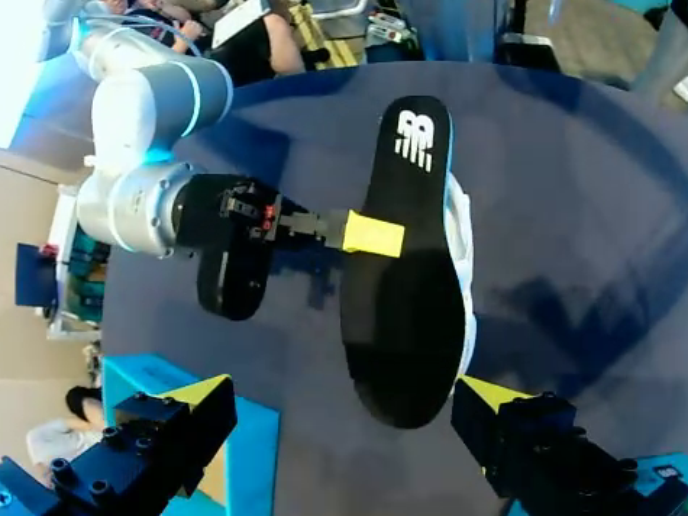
[request] Along the viewing direction, how far away is the surface at [196, 74]? (Unit: inches)
[reply] 10.5 inches
[request] Quick one: the surface at [220, 350] nearer the lens than the surface at [217, 136]?
[reply] yes
[request] In terms of distance from the camera, does the surface at [357, 177] exceed the surface at [484, 434]?
[reply] yes
[request] Tell me the distance between the camera and the surface at [465, 112]. (Unit: inches)
[reply] 16.8 inches
[request] need distance the surface at [196, 74] to the surface at [526, 257]
(Unit: inches)
[reply] 18.6 inches
[request] Let me check the distance from the surface at [484, 434] to the surface at [220, 350]. (Unit: inches)
[reply] 20.9 inches
